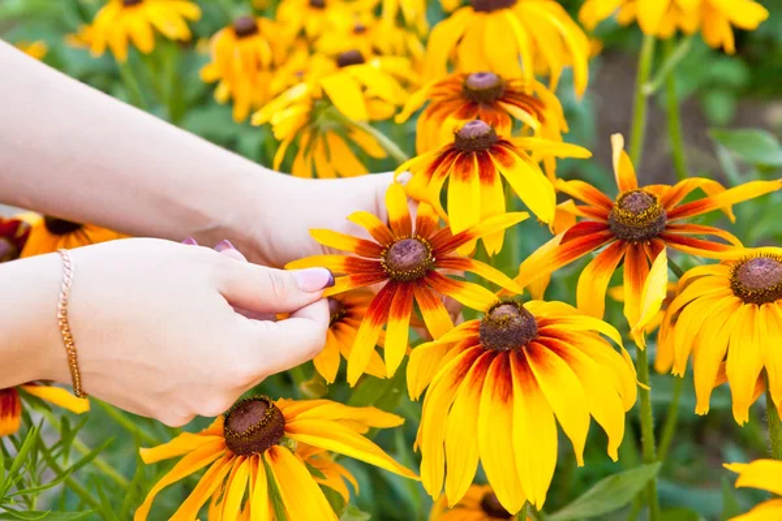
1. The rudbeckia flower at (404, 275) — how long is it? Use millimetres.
93 mm
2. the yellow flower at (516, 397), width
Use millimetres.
87 mm
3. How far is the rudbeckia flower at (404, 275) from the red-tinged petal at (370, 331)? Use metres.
0.03 m
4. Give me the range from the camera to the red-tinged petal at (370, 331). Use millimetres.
598 mm
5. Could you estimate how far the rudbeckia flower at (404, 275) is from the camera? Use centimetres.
61 cm
